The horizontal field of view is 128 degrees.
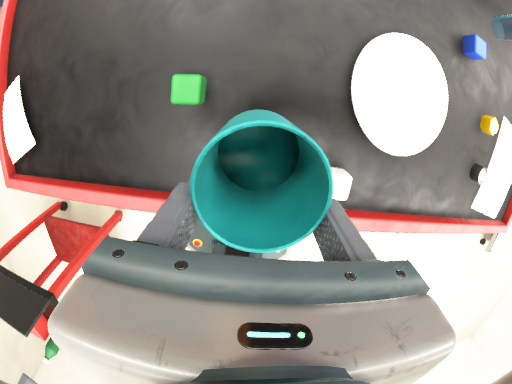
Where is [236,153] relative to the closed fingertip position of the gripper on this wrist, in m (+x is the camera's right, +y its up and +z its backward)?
(-0.020, 0.029, -0.012)

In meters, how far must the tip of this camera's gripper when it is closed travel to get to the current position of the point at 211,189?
0.049

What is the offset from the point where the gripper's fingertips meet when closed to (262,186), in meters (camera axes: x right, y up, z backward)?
(0.006, -0.003, -0.027)

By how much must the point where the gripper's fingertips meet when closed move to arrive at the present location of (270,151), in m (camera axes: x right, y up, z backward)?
(0.014, 0.031, -0.012)

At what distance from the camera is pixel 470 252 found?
158.0cm

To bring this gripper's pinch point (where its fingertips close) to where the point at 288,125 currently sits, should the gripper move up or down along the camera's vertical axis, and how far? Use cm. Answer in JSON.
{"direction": "up", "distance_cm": 2.7}

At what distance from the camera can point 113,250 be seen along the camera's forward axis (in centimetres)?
6.9

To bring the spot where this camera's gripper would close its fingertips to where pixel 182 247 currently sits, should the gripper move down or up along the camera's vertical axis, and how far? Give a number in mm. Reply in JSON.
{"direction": "down", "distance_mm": 39}

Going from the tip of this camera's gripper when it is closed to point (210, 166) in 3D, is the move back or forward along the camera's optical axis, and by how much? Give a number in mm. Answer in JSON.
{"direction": "back", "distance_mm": 26}

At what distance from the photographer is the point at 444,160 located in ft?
0.993

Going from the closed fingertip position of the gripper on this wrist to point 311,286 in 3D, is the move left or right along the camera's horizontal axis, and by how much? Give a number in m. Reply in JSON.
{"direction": "right", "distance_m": 0.017}

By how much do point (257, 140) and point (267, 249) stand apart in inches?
4.33

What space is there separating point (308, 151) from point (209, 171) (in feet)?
0.260

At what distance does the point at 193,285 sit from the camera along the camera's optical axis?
0.063 metres

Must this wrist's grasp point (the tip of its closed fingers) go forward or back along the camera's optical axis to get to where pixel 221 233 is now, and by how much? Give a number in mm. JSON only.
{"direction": "back", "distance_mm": 59}

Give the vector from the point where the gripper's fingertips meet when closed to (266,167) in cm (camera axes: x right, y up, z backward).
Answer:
(1.0, 1.6, -1.9)

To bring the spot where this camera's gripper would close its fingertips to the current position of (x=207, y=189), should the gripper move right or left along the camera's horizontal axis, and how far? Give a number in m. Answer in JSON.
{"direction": "left", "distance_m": 0.036}

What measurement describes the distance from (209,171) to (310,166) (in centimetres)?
8.0

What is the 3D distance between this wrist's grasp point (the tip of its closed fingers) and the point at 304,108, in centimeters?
13.5

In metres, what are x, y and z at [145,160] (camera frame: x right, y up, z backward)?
(-0.159, 0.045, -0.300)
